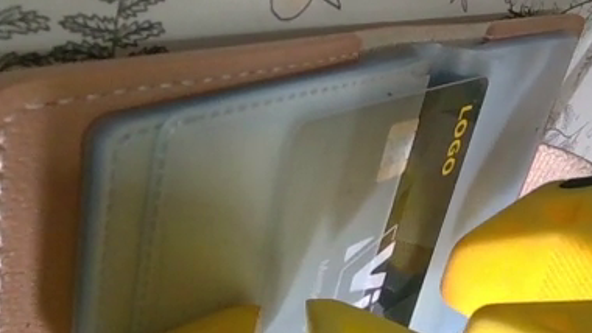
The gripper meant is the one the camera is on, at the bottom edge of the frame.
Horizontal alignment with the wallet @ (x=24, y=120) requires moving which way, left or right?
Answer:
left
